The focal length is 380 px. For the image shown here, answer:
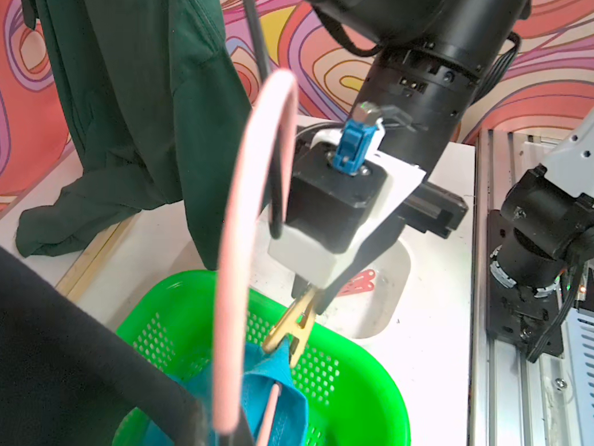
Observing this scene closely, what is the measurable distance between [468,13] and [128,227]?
0.505 metres

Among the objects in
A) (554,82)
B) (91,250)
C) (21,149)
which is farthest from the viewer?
(554,82)

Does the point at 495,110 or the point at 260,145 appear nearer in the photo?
the point at 260,145

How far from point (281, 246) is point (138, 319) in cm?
25.2

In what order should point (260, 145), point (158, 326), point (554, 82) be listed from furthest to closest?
point (554, 82) → point (158, 326) → point (260, 145)

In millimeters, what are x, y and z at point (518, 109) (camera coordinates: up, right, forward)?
(182, 358, 746)

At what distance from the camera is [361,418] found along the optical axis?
15.01 inches

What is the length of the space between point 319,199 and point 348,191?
0.011m

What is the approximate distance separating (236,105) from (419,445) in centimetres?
35.6

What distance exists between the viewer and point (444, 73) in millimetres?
223

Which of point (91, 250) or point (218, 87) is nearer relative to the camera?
point (218, 87)

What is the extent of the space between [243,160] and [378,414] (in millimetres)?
339

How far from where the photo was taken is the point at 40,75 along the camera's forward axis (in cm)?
61.6

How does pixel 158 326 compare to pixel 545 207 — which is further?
pixel 545 207

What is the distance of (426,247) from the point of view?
1.922ft

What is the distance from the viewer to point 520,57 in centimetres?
68.7

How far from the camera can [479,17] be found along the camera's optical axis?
0.707 feet

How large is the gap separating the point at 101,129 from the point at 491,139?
25.84 inches

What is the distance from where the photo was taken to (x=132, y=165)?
1.705ft

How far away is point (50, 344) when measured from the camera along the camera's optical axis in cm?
12.4

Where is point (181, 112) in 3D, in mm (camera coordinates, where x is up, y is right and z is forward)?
(90, -100, 315)

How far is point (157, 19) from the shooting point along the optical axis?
30.5cm

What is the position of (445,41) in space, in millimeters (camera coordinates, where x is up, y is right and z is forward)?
(88, 73, 217)
